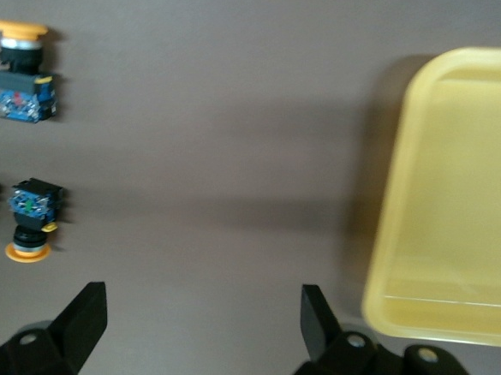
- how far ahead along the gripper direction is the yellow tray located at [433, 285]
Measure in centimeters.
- Roughly 15.5 cm
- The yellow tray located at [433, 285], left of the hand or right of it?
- Right
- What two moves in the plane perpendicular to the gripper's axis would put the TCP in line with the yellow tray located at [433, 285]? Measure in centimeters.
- Right: 21.7 cm, down: 7.4 cm
